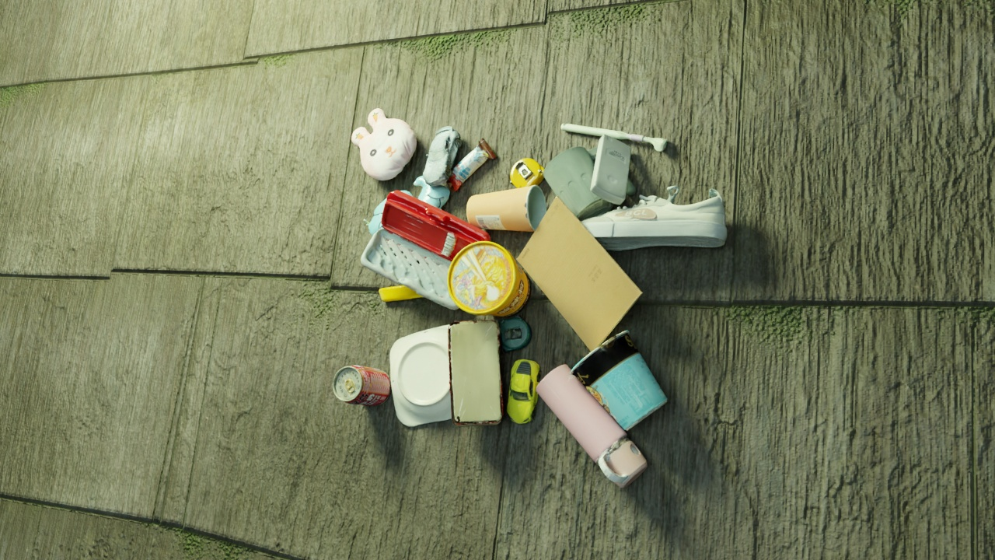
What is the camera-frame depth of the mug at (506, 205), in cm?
122.1
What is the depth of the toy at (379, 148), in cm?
136.5
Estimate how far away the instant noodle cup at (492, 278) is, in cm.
117.5
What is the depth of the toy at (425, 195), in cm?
131.1
